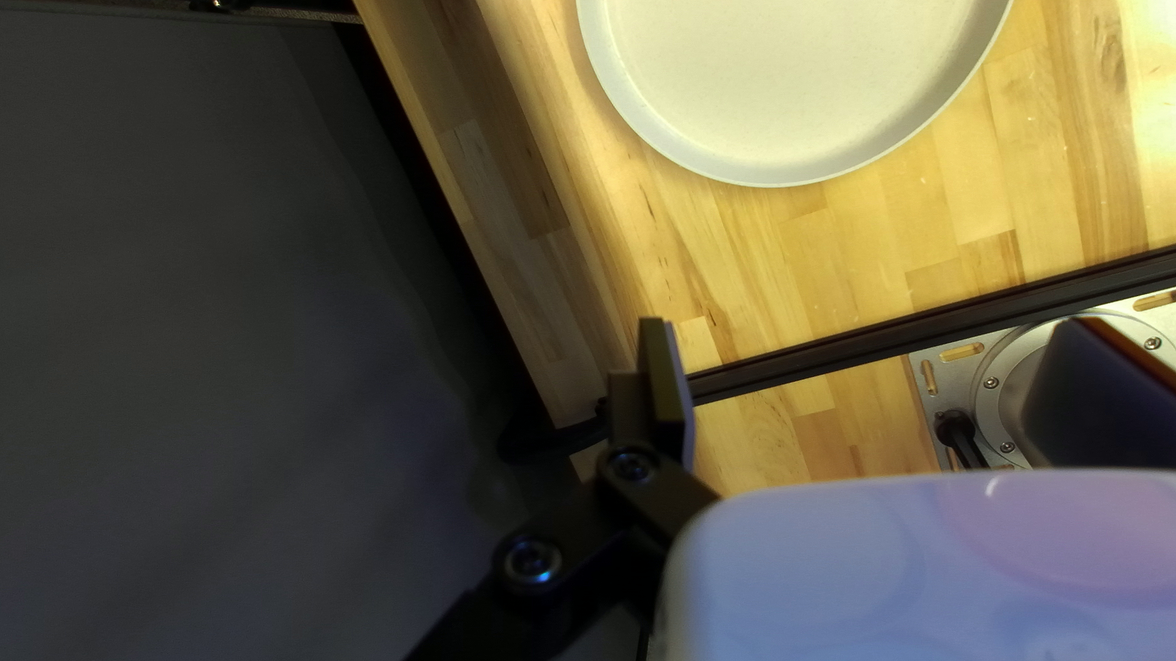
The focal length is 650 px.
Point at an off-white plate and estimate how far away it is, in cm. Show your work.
Pixel: (773, 90)
Endpoints: (606, 93), (957, 93)
Apparent span = 957 - 606 = 351 px
Real span ≈ 21.4 cm
Distance = focal length · real span / apparent span = 650 · 21.4 / 351 = 39.6 cm
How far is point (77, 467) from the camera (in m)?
0.310
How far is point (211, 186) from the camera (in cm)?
43.2
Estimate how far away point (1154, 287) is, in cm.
40.9
